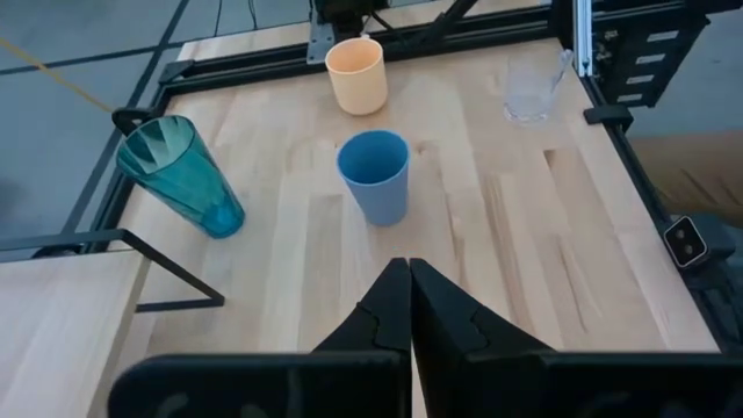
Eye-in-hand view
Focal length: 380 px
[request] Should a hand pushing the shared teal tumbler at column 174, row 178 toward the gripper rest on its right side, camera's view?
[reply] no
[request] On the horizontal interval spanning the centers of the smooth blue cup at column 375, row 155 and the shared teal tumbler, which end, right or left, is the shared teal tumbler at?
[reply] left
